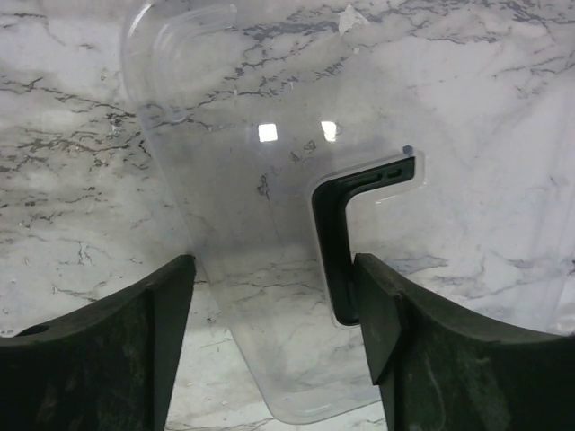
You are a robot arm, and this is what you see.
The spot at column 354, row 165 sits 0.145 m from the camera.
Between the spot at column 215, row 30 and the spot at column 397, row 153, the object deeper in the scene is the spot at column 397, row 153.
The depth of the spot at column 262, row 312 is 0.177 m.
